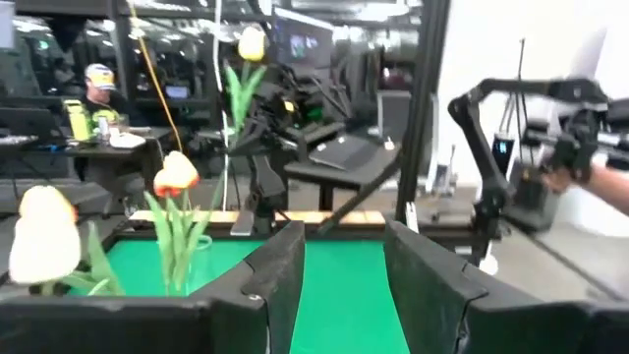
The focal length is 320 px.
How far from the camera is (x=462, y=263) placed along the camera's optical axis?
74 mm

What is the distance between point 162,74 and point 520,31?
358.5 cm

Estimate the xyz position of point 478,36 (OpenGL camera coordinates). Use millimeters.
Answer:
(1548, 1380, -3041)

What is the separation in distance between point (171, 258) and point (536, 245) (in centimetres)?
289.6

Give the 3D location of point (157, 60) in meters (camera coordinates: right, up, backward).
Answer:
(-1.658, 1.246, -3.289)

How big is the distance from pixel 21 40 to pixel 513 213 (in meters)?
4.830

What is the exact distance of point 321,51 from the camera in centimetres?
153.2

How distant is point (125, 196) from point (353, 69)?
255.8 centimetres

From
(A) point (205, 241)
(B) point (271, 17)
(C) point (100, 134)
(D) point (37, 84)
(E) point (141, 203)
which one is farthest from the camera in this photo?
(D) point (37, 84)

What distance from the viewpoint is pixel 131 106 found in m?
3.115

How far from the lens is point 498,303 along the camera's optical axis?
0.056m

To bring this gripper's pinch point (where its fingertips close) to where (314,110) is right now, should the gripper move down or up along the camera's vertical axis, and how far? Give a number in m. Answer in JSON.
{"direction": "up", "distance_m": 0.147}

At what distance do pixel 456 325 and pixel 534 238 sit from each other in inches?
123.82

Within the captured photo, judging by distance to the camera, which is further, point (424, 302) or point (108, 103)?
point (108, 103)

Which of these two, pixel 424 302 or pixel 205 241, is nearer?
pixel 424 302

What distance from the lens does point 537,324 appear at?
42mm

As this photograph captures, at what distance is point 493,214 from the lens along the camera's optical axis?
829 millimetres

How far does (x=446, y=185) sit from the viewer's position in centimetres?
258.3

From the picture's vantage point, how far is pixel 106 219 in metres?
2.629

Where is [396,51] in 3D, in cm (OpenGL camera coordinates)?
(85.1, 138.1, -340.7)

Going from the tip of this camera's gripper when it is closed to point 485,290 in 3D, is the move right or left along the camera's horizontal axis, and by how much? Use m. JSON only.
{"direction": "right", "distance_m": 0.022}

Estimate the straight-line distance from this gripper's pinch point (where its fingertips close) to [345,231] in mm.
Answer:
760

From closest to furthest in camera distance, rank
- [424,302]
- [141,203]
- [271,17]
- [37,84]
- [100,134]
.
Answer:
[424,302] → [271,17] → [100,134] → [141,203] → [37,84]

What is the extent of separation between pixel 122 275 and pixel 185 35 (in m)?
3.242

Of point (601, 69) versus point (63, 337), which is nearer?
point (63, 337)

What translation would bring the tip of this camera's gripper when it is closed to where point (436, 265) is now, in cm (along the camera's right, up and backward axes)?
(1.7, 0.0, 3.8)

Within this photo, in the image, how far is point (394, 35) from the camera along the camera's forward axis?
3.356 metres
